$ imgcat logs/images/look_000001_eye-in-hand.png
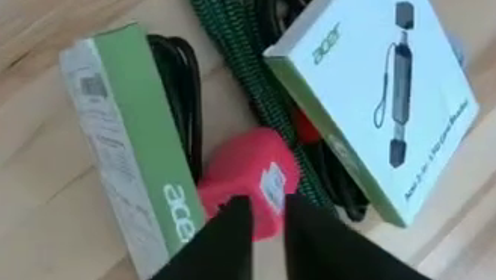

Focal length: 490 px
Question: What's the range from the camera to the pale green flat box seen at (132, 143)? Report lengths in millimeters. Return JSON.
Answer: {"answer_mm": 137}

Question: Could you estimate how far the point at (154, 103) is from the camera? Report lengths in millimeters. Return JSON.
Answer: {"answer_mm": 139}

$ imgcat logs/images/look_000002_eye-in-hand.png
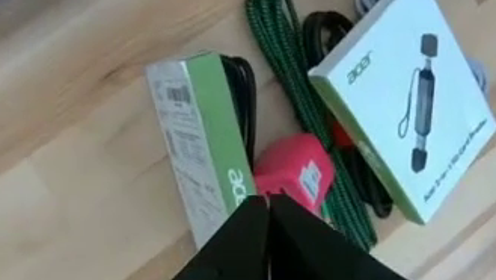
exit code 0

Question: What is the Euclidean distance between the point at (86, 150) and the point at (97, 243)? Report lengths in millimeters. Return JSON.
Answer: {"answer_mm": 53}

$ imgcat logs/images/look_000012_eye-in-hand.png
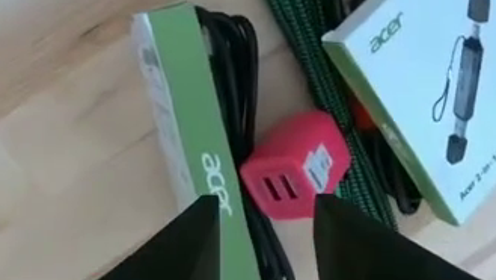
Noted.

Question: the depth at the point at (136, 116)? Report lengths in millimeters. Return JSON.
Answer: {"answer_mm": 234}

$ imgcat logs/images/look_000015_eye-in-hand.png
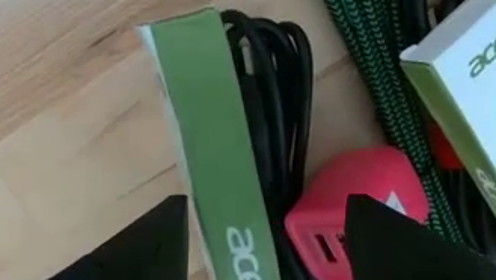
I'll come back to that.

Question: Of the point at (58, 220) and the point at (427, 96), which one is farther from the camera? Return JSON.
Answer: {"answer": "point at (58, 220)"}

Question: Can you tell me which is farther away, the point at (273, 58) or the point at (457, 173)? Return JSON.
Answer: {"answer": "point at (457, 173)"}

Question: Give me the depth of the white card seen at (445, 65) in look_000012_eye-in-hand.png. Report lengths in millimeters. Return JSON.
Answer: {"answer_mm": 218}

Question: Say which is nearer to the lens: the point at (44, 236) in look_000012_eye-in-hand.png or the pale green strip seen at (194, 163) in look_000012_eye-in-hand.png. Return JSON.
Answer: {"answer": "pale green strip seen at (194, 163) in look_000012_eye-in-hand.png"}

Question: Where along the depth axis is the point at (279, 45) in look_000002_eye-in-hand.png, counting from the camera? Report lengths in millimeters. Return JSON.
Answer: {"answer_mm": 274}

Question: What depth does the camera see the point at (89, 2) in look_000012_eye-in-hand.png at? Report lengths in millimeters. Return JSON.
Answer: {"answer_mm": 218}

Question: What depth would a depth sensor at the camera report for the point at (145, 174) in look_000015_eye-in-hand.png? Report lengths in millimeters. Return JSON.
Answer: {"answer_mm": 192}

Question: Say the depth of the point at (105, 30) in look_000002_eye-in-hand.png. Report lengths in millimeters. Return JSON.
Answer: {"answer_mm": 256}

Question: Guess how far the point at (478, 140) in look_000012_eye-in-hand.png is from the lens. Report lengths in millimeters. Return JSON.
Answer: {"answer_mm": 236}

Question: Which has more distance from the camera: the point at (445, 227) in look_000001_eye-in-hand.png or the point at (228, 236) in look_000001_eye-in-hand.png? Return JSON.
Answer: {"answer": "point at (445, 227) in look_000001_eye-in-hand.png"}

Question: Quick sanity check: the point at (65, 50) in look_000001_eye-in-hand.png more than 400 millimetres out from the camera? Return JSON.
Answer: {"answer": false}

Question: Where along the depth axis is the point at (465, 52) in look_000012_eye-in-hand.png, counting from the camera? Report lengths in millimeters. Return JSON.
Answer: {"answer_mm": 221}

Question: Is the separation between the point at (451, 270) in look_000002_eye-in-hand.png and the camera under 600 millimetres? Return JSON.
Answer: {"answer": true}

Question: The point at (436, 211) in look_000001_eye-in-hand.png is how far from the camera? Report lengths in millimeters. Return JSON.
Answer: {"answer_mm": 310}

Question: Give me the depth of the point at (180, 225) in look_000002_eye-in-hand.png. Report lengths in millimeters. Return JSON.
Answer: {"answer_mm": 285}

